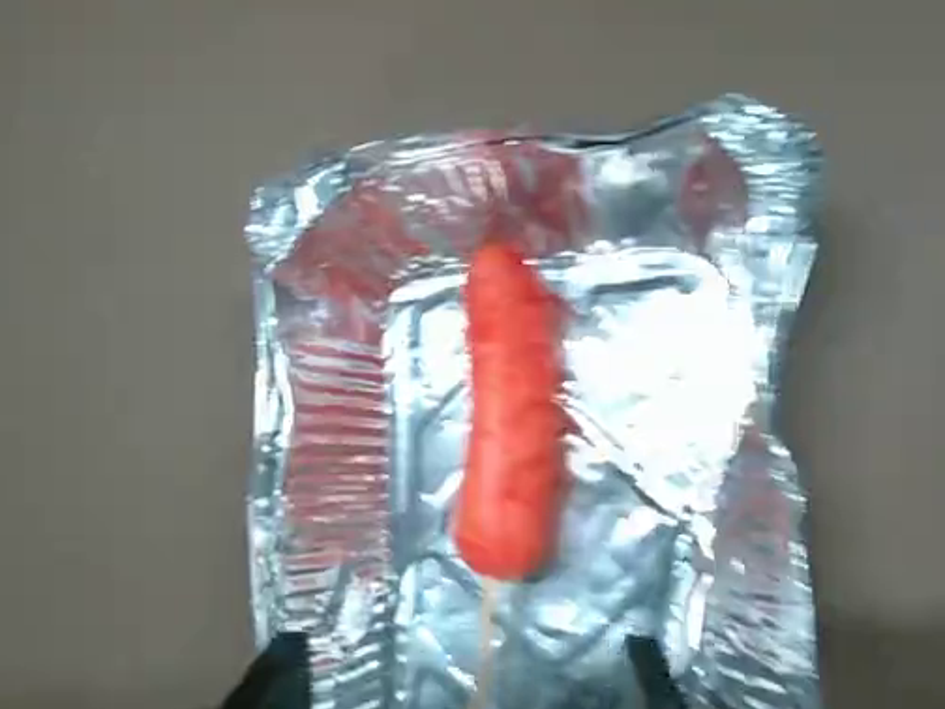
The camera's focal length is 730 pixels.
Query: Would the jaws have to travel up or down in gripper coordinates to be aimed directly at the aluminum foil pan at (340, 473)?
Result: up
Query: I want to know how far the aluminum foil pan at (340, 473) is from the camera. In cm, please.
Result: 22.1
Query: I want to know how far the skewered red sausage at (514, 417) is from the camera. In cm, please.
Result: 21.7
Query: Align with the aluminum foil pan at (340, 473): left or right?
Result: left
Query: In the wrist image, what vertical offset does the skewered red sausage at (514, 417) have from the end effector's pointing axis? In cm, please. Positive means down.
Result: -4.5
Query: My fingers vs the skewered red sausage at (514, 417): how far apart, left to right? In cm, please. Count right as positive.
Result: +0.9
